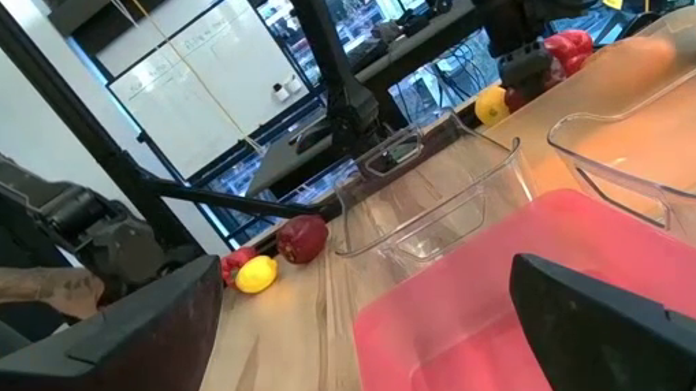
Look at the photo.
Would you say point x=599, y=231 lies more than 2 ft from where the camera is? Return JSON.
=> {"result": false}
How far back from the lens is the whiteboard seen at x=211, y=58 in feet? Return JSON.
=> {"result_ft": 10.3}
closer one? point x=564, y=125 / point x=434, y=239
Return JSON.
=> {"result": "point x=434, y=239"}
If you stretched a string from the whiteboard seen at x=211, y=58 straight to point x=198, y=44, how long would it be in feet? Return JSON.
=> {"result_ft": 0.4}
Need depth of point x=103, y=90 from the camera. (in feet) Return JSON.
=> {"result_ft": 10.2}
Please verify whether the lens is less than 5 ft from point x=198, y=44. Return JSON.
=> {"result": false}
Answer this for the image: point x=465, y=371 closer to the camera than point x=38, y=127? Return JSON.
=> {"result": true}
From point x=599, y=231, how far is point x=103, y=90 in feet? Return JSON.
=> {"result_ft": 11.4}
